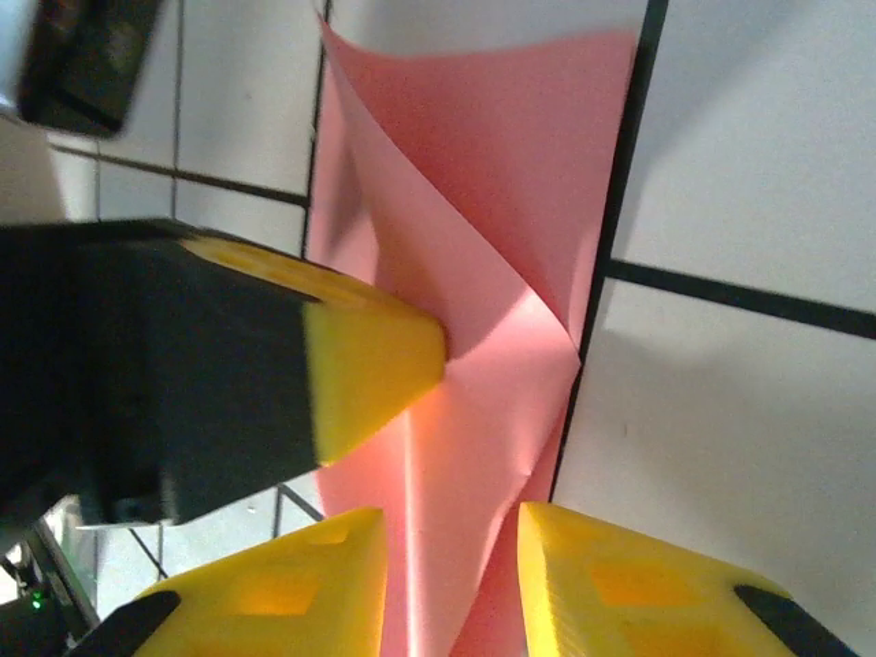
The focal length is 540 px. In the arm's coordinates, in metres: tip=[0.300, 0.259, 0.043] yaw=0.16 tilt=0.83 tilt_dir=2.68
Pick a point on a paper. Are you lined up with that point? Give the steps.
Paper: at (463, 164)
Spot straight below the gripper: (551, 486)
Gap right in the image ≈ -0.020 m
Gap up in the image ≈ 0.073 m
Image right, in the arm's axes = (cos(yaw), sin(yaw)) = (cos(0.16), sin(0.16)) = (0.987, 0.159)
Image up, in the arm's axes = (-sin(yaw), cos(yaw)) = (-0.159, 0.987)
Move = gap right × image right + gap up × image up = -0.020 × (0.987, 0.159) + 0.073 × (-0.159, 0.987) = (-0.031, 0.069) m
Target = tip + move = (0.300, 0.259) + (-0.031, 0.069) = (0.269, 0.328) m
Distance to move = √((-0.031)² + 0.069²) = 0.076 m
Lined up (within 0.02 m)? 0.076 ≥ 0.02, so no
